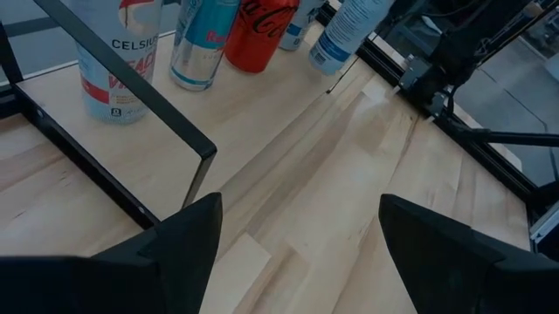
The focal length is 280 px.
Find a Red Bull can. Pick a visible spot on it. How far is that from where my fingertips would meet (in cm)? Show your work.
Where the fingertips would meet: pixel (307, 209), depth ~ 11.0 cm
Red Bull can: pixel (206, 17), depth ~ 25.9 cm
Forward = object depth - fingertip depth = 25.9 - 11.0 = 14.9 cm
Right of the fingertips ~ -7.9 cm
Down from the fingertips ~ -15.1 cm
Straight-line distance = sqrt(forward**2 + right**2 + down**2) = sqrt(14.9**2 + (-7.9)**2 + (-15.1)**2) = 22.6 cm
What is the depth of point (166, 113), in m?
0.144
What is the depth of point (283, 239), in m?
0.338
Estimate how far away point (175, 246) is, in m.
0.067
